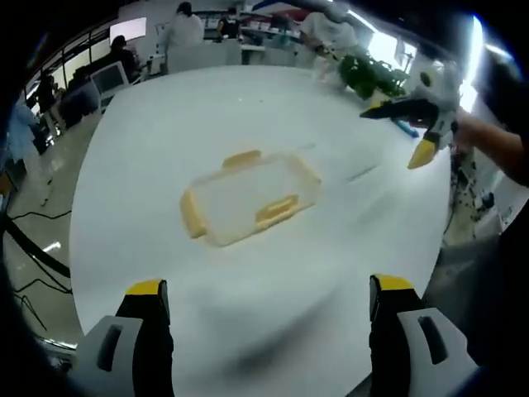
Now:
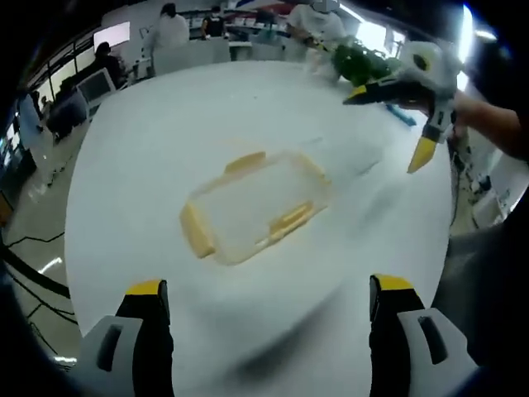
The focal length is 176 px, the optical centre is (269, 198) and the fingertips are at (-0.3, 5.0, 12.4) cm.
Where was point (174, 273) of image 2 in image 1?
[170, 255]
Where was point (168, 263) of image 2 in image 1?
[164, 244]
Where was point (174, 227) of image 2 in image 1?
[173, 211]
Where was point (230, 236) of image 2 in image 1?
[220, 222]
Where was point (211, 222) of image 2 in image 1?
[206, 208]
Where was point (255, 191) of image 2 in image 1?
[248, 185]
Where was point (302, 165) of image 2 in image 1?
[296, 166]
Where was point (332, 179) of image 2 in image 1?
[323, 181]
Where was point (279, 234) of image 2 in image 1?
[265, 224]
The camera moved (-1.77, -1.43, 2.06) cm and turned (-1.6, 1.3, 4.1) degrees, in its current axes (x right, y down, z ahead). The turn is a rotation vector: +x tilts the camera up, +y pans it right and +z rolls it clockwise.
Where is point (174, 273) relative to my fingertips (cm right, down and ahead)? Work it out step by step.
Same point in image 1: (170, 255)
Lens distortion: too large to triangulate
Depth ≈ 15.3 cm
Right of the camera ≈ -10.0 cm
Down from the camera ≈ 7.8 cm
Offset = (right, down, depth) − fingertips = (-10.0, 7.8, 15.3) − (-0.3, 5.0, 12.4) = (-9.7, 2.8, 2.9) cm
Is that point where the fingertips would close? no
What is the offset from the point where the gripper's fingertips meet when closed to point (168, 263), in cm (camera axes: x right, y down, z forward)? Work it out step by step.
Same point in image 1: (164, 244)
Lens distortion: too large to triangulate
Depth ≈ 15.8 cm
Right of the camera ≈ -11.0 cm
Down from the camera ≈ 7.0 cm
Offset = (right, down, depth) − fingertips = (-11.0, 7.0, 15.8) − (-0.3, 5.0, 12.4) = (-10.7, 2.0, 3.4) cm
Is that point where the fingertips would close? no
